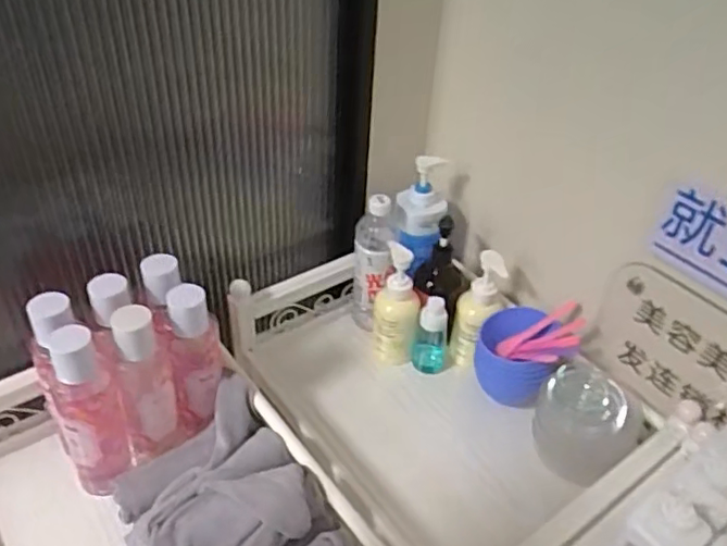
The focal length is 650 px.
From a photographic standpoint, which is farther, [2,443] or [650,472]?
[2,443]

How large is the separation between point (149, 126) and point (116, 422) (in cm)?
33.7

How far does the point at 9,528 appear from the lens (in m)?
0.724

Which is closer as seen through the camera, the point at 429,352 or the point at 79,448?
the point at 79,448

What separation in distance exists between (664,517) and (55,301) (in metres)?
0.609

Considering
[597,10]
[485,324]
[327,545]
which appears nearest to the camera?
[327,545]

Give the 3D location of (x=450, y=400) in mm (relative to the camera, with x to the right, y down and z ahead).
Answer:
(115, 170, 863)

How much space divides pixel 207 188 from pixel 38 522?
45.0cm

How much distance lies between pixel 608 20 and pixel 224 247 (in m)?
0.576

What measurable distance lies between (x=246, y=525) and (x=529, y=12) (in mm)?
587

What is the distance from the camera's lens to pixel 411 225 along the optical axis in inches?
33.32

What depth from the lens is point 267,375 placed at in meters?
0.878

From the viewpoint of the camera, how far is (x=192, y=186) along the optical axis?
862 millimetres

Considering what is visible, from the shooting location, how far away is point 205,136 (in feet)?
2.677

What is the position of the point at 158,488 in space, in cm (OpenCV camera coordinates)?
(-22.3, 23.4, 70.6)

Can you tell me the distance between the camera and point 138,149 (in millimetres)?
778

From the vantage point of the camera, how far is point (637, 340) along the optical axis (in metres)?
0.752

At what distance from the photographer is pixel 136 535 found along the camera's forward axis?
61.1 centimetres

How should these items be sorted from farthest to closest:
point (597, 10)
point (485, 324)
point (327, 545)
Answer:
point (485, 324)
point (597, 10)
point (327, 545)

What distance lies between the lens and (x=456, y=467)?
2.670 feet

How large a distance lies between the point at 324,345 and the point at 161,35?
44.6 cm

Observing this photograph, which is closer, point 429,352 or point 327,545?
point 327,545

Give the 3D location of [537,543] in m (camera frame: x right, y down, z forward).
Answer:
(0.167, 0.259, 0.624)
